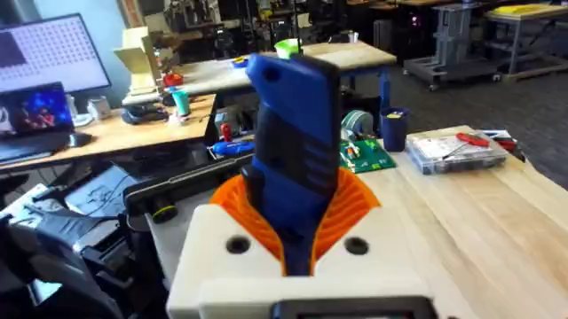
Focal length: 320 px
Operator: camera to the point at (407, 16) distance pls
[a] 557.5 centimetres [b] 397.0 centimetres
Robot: b
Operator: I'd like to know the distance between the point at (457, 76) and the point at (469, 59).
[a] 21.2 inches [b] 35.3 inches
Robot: a
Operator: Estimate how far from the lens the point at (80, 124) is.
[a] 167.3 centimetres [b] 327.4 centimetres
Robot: a
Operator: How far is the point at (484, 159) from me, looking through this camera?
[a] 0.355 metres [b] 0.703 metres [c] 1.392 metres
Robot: b
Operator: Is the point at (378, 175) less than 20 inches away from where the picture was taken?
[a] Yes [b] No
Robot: b
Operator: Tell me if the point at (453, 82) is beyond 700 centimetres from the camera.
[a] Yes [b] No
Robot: b
